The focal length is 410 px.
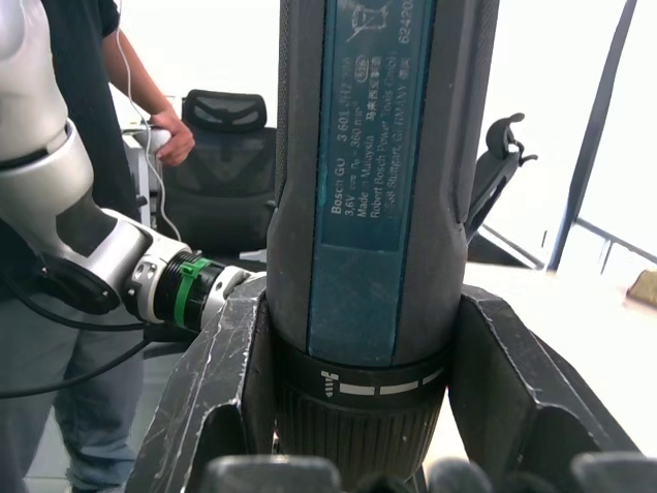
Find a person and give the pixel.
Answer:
(87, 60)

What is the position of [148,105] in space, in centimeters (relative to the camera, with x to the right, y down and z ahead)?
(-39.1, -30.5, 87.5)

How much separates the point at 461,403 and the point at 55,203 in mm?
288

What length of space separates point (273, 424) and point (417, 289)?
0.04 metres

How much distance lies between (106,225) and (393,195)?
305 mm

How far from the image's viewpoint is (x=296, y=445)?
8.7 centimetres

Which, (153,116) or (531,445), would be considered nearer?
(531,445)

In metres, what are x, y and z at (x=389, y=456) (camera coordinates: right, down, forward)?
(0.013, 0.043, 0.082)

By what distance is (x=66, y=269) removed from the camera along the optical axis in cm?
29.4

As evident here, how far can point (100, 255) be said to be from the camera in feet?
0.99

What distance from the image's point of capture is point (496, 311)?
0.07 metres

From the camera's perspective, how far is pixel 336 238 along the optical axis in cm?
6.5

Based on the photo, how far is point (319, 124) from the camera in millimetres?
62

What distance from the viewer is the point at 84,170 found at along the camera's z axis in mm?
284

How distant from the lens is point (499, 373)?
0.211ft

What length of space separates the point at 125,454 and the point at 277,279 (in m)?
1.04

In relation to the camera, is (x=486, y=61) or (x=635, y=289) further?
(x=635, y=289)

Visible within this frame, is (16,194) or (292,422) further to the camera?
(16,194)
